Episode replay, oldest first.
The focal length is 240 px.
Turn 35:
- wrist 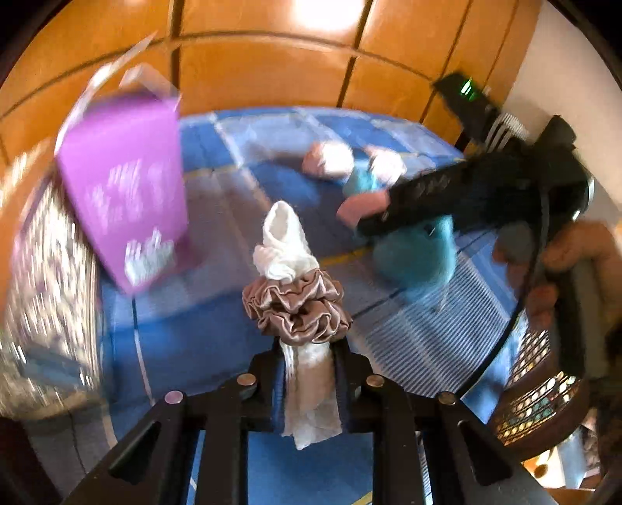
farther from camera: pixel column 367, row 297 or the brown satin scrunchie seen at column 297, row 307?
pixel column 367, row 297

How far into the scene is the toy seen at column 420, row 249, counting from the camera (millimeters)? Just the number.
153

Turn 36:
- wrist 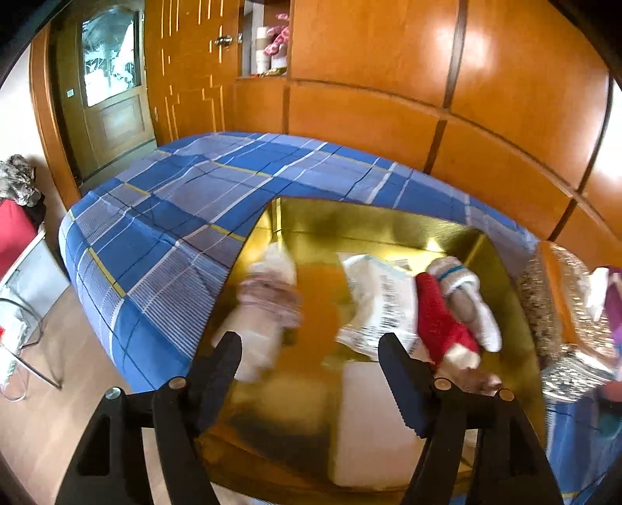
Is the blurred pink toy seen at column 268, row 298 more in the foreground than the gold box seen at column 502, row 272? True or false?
true

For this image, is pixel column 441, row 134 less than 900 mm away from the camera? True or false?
true

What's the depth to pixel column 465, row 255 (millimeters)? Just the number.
273

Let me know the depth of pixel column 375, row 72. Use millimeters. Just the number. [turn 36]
361

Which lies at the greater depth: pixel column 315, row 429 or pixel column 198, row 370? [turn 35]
pixel column 198, row 370

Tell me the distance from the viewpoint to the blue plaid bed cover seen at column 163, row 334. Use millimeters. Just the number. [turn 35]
122

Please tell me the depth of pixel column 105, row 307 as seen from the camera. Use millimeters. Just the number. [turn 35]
118

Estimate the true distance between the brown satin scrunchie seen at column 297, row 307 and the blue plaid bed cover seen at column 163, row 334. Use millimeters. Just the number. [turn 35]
93

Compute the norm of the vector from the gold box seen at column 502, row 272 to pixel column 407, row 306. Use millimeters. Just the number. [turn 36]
139

